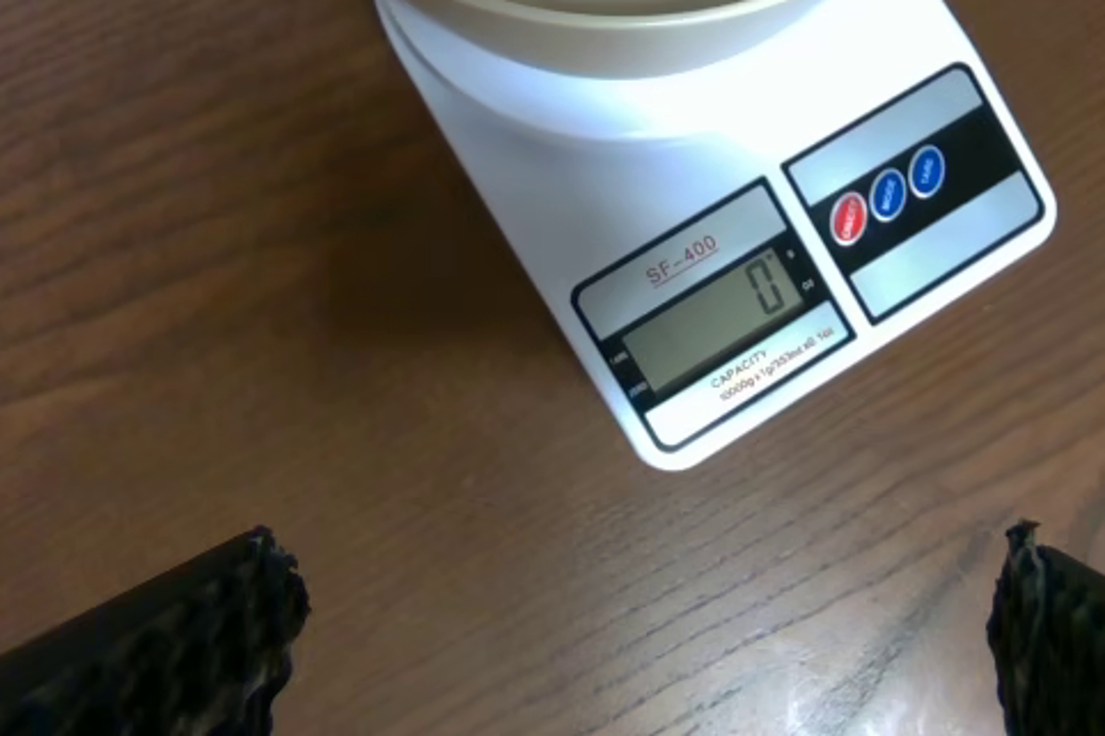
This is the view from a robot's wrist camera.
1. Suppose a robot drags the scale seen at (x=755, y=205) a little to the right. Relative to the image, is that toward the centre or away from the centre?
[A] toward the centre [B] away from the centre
B
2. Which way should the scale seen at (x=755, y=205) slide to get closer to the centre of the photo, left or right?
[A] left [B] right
A
